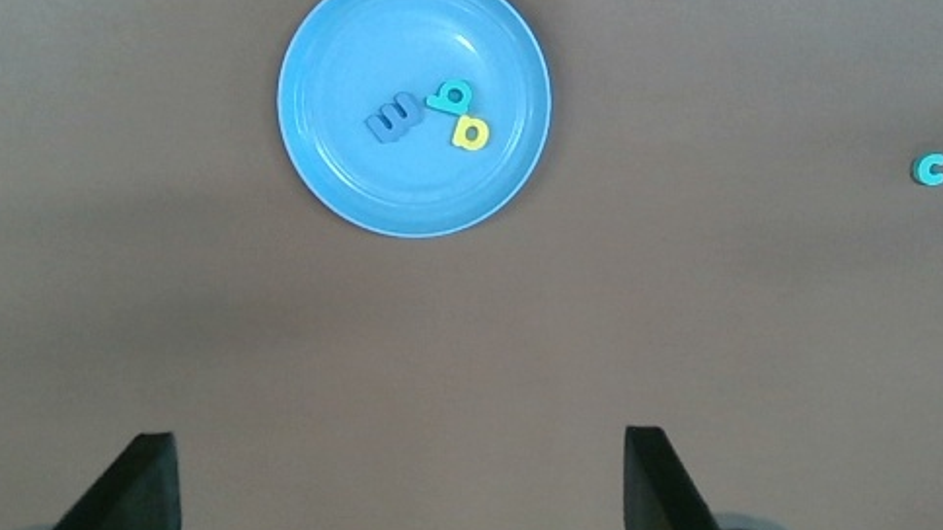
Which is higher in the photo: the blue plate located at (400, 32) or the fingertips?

the blue plate located at (400, 32)

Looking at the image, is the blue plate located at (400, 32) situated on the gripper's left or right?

left

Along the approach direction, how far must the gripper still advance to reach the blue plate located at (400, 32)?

around 407 millimetres

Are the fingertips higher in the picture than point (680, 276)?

no

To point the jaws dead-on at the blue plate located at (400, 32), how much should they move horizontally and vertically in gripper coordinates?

29 millimetres to the left; 120 millimetres up

